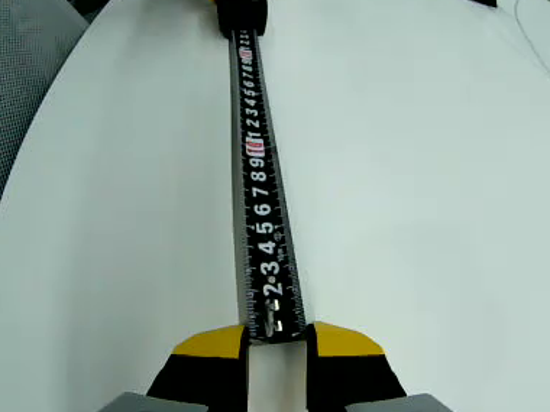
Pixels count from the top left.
The depth of pixel (456, 91) is 21.3 cm.
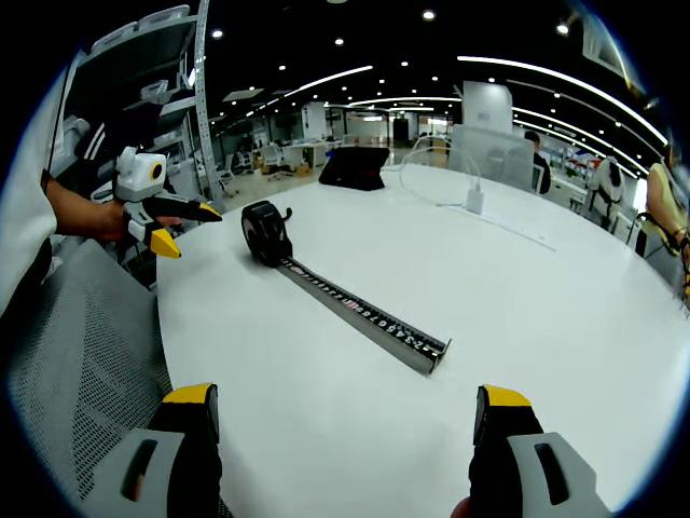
The depth of pixel (364, 298) is 24.4 cm.
